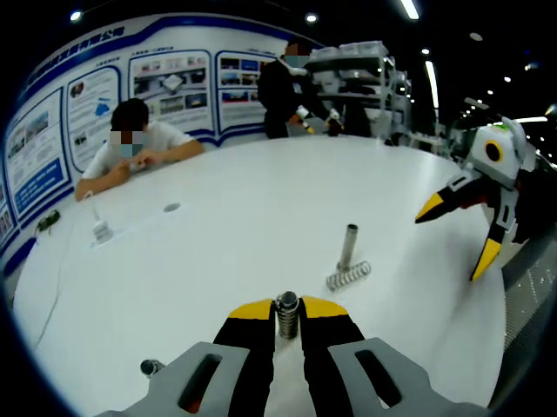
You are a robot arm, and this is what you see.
checking depth order, the spring at 287,317 or the point at 319,204 nearer the camera? Reply in plain English. The spring at 287,317.
checking depth order, the point at 369,249 or the point at 209,168 nearer the camera? Reply in plain English. The point at 369,249.
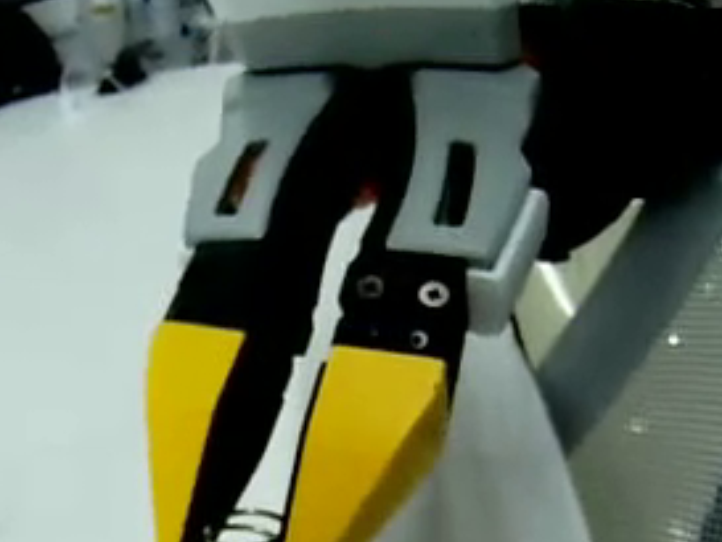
checking depth order, the point at 509,141 or the point at 19,257 nearer the camera? Reply in plain English. The point at 509,141.
checking depth order, the point at 519,527 or the point at 157,215 nearer the camera? Reply in plain English. The point at 519,527.
